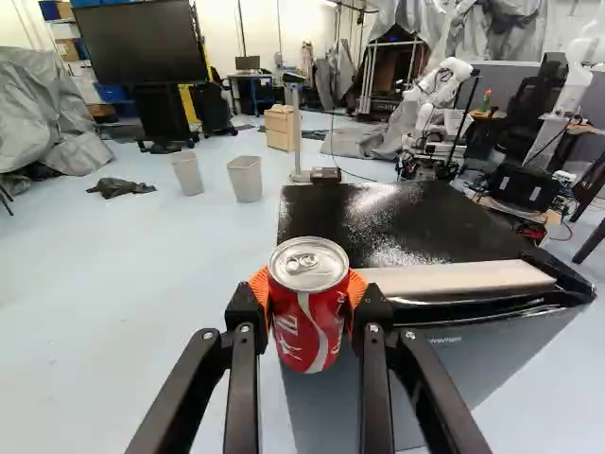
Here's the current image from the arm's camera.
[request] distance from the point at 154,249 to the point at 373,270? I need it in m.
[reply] 1.83 metres
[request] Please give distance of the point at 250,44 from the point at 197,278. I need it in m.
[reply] 7.03 metres
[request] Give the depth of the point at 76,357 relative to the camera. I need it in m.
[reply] 1.02 metres
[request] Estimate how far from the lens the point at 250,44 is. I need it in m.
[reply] 5.90 metres
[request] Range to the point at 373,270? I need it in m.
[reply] 0.35 metres
